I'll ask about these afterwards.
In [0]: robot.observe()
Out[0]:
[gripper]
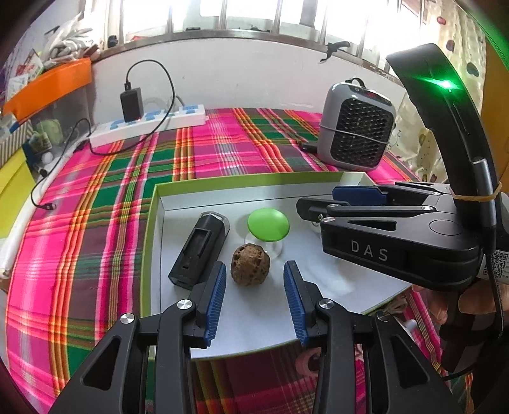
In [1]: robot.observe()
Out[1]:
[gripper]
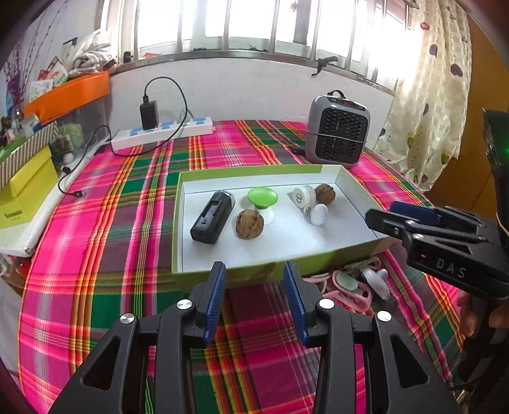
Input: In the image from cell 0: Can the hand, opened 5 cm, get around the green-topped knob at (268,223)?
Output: yes
